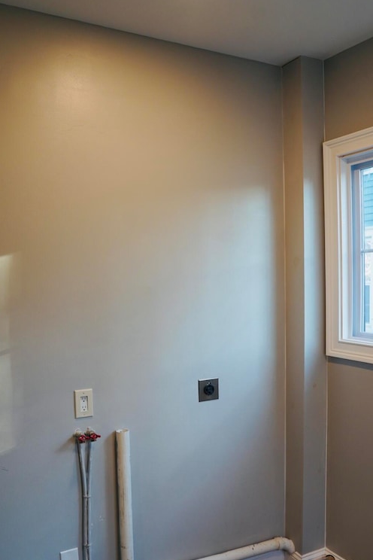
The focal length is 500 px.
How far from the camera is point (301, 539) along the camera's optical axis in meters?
2.45

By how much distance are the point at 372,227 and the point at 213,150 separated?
85 centimetres

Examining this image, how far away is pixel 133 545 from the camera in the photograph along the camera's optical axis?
7.10 feet

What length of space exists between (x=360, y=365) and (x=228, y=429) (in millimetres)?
703

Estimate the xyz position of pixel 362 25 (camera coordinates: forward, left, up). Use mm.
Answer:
(2170, -745, 1073)

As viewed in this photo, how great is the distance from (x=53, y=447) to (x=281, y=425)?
1176 mm

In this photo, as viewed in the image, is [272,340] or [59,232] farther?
[272,340]

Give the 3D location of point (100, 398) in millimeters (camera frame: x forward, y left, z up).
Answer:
(2133, 368, -507)

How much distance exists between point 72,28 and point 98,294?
1.09m

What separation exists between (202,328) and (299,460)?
2.78ft

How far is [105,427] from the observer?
214cm

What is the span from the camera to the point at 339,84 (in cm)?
245

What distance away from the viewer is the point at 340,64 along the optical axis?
2445 millimetres

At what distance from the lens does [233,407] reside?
96.0 inches

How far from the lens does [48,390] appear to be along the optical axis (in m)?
2.04

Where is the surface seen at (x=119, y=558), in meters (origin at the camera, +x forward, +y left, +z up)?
(2.16, 0.30, -1.23)

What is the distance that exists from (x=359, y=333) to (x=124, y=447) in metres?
1.26

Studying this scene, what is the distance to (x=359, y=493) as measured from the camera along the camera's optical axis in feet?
7.70

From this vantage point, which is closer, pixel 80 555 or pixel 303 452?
pixel 80 555

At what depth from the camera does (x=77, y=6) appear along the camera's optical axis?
2.00 metres

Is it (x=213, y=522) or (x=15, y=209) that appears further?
(x=213, y=522)
